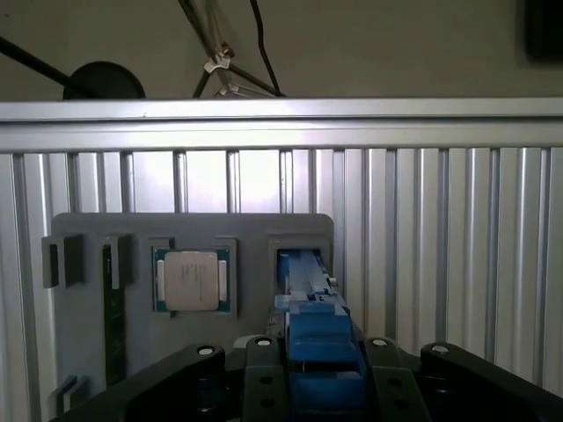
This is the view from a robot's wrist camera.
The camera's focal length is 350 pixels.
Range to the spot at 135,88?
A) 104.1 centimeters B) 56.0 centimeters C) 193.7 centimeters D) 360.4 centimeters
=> A
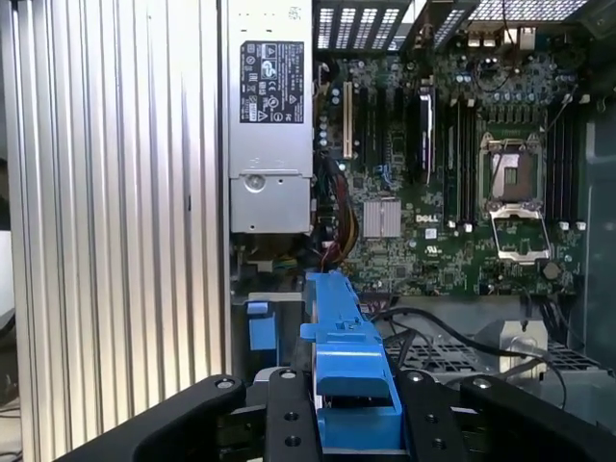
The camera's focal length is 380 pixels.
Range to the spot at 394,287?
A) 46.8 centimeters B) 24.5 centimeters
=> A
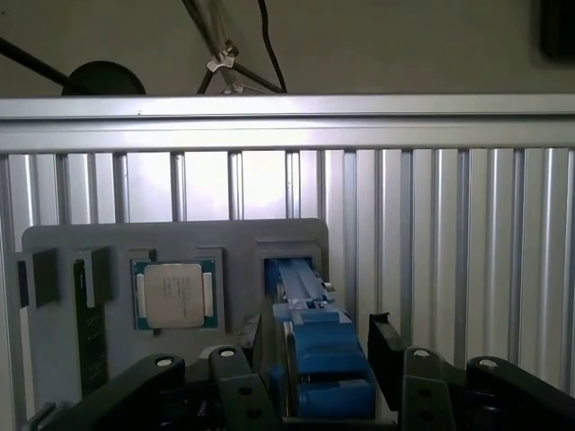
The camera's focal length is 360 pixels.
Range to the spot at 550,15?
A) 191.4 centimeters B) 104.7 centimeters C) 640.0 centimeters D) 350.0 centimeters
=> B
